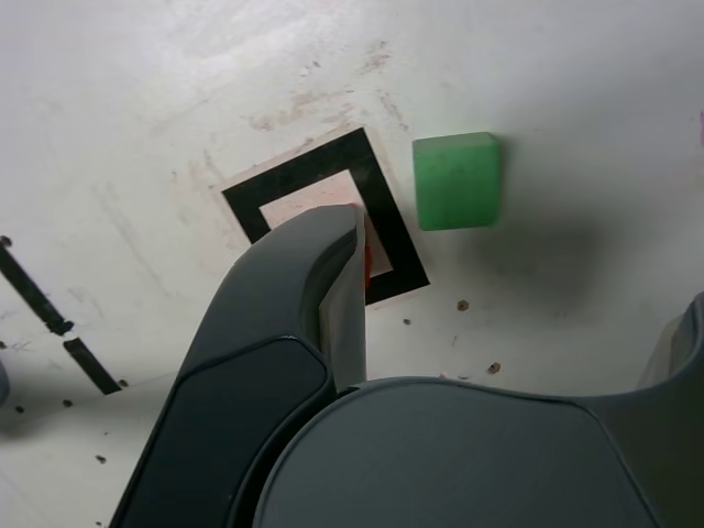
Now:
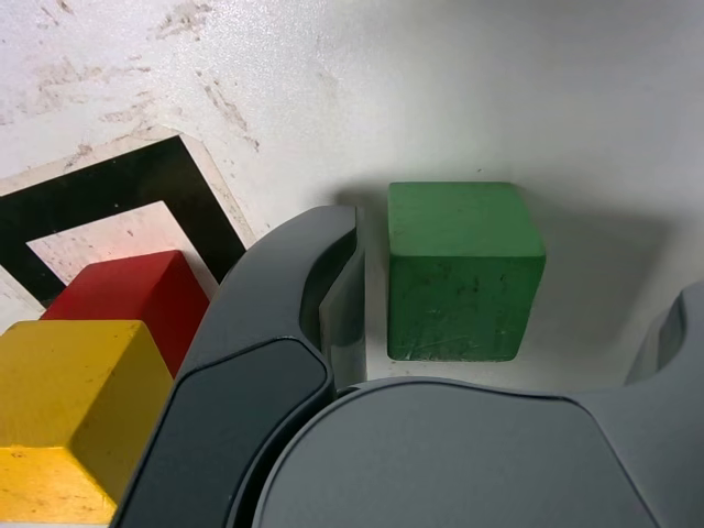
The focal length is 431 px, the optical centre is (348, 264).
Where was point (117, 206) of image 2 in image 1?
[320, 175]
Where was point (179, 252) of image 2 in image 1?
[353, 204]
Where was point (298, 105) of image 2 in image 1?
[431, 101]
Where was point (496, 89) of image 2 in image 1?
[540, 80]
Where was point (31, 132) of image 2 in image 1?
[282, 134]
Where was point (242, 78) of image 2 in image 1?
[401, 90]
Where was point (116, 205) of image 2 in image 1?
[319, 174]
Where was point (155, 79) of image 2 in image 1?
[355, 96]
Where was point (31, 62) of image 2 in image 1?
[293, 94]
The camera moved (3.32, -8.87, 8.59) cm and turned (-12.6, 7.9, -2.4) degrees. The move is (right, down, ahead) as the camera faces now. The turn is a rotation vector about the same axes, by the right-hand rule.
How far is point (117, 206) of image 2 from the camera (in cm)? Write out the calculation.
Same point in image 1: (320, 175)
Lens distortion: small
Without the rotation = (320, 175) rotated by (12.6, -7.9, 2.4) degrees = (261, 64)
Parallax in x = 261 - 117 = 144 px
Pixels from centre = 261 - 348 = -87 px
Depth = (focal length * move right - pixels from centre * move ahead) / parallax = (431 * 3.32 - (-87) * 8.59) / 144 = (1430.92 - (-747.33)) / 144 = 2178.25 / 144 = 15.1 cm
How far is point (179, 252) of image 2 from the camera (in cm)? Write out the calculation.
Same point in image 1: (353, 204)
Lens distortion: small
Without the rotation = (353, 204) rotated by (12.6, -7.9, 2.4) degrees = (296, 101)
Parallax in y = 101 - 252 = -151 px
Pixels from centre = 101 - 264 = -163 px
Depth = (focal length * move down - pixels from centre * move ahead) / parallax = (431 * (-8.87) - (-163) * 8.59) / (-151) = (-3822.97 - (-1400.17)) / (-151) = -2422.8 / (-151) = 16.0 cm
